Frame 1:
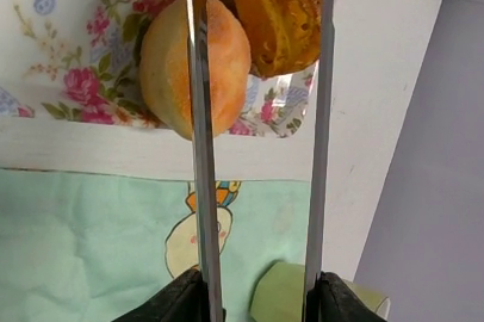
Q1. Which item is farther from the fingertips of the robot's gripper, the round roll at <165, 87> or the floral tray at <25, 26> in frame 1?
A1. The floral tray.

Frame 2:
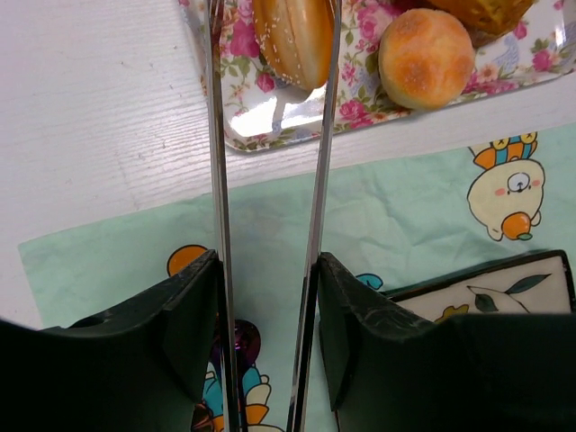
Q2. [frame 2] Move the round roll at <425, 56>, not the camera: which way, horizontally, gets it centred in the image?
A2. Left.

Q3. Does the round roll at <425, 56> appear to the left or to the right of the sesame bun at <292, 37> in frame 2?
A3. Right.

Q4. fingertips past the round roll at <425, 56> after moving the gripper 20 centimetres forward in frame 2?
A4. Yes.

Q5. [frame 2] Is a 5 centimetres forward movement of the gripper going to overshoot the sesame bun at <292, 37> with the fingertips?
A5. No.

